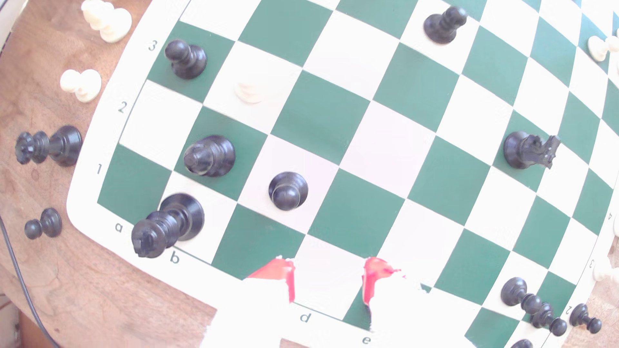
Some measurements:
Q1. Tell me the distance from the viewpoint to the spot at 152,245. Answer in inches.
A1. That's 5.2 inches.

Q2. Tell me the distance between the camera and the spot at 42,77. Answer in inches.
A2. Looks like 6.7 inches.

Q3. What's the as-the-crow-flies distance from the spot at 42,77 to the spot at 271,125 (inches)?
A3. Close to 6.0 inches.

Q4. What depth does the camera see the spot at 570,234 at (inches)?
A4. Roughly 7.9 inches from the viewpoint.

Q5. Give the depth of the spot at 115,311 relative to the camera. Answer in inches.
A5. Estimated at 7.4 inches.

